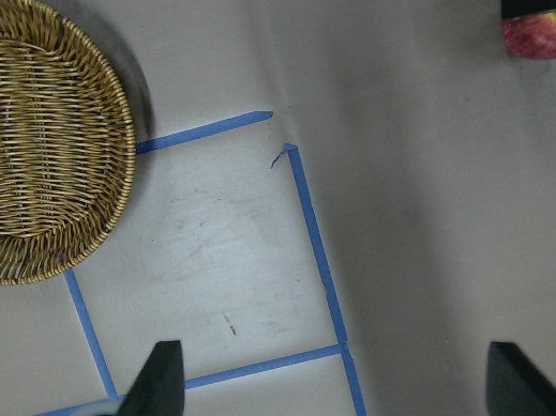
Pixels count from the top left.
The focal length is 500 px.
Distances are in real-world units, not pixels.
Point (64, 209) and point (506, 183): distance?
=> 15.8 inches
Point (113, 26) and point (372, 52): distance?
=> 8.8 inches
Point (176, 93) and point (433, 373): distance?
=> 14.3 inches
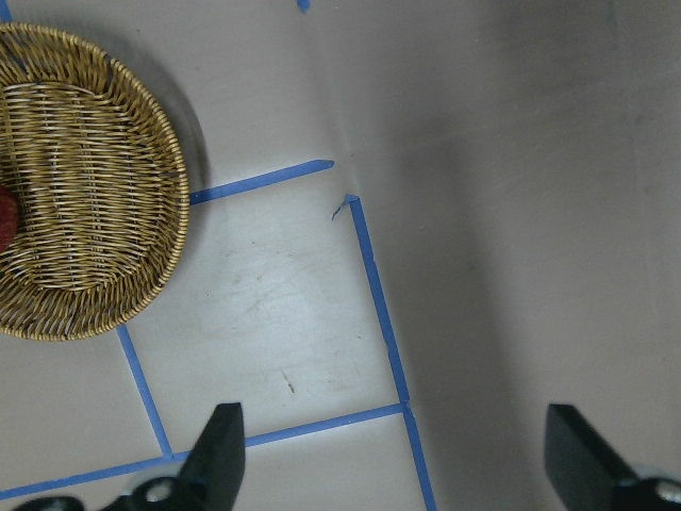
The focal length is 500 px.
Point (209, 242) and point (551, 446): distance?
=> 13.9 inches
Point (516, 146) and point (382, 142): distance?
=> 4.4 inches
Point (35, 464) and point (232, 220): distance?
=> 12.7 inches
